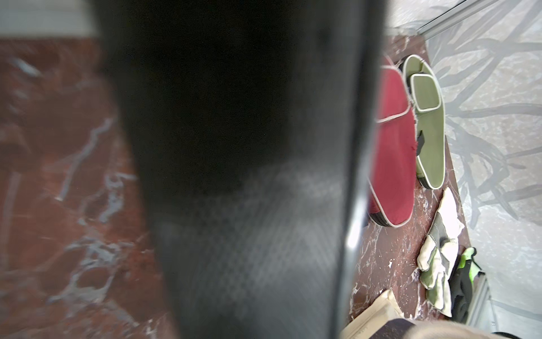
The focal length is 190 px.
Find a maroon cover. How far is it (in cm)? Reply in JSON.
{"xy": [394, 163], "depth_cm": 31.1}
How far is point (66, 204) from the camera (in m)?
0.141
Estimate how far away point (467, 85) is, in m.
0.521
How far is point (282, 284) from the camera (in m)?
0.097
